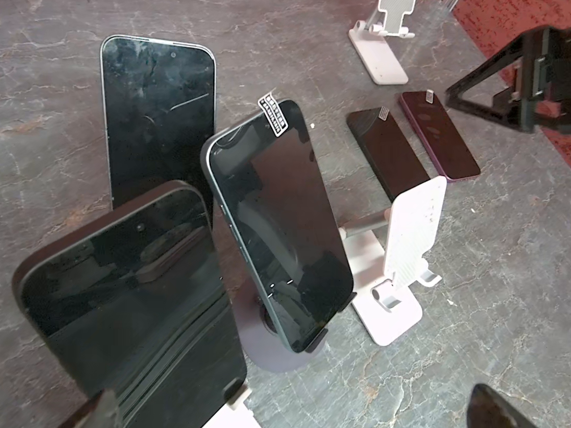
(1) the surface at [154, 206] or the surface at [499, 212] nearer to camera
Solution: The surface at [154, 206].
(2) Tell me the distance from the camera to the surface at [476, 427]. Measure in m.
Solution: 0.091 m.
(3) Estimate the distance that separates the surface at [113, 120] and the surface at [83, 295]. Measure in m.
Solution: 0.135 m.
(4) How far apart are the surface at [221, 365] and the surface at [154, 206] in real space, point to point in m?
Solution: 0.114 m.
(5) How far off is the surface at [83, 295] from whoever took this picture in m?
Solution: 0.130 m.
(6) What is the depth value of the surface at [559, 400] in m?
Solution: 0.360 m.
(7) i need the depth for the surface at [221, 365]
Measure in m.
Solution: 0.210 m.
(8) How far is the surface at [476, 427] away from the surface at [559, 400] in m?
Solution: 0.378 m.
